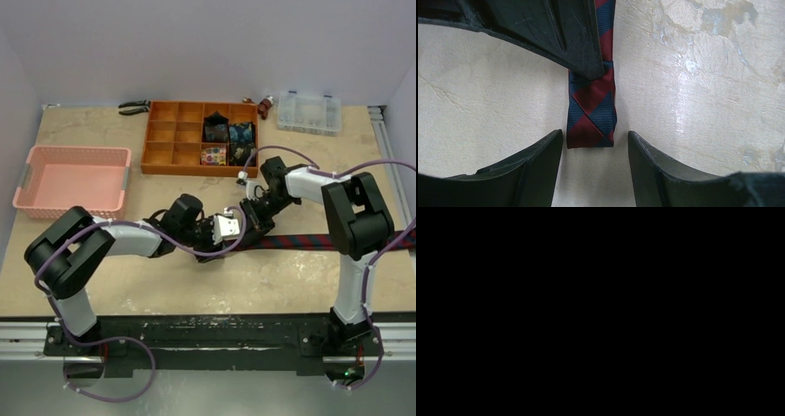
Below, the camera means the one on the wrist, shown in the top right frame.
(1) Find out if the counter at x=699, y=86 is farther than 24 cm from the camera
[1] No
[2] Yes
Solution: [1]
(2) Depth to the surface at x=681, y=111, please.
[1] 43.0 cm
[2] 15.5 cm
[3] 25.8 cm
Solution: [2]
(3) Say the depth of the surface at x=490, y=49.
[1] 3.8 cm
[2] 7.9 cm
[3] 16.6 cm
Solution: [3]
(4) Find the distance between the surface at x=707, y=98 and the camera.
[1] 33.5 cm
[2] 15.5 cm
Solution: [2]
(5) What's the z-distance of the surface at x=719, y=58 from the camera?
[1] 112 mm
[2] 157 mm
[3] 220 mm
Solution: [2]
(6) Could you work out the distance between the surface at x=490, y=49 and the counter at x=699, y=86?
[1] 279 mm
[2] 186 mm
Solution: [2]
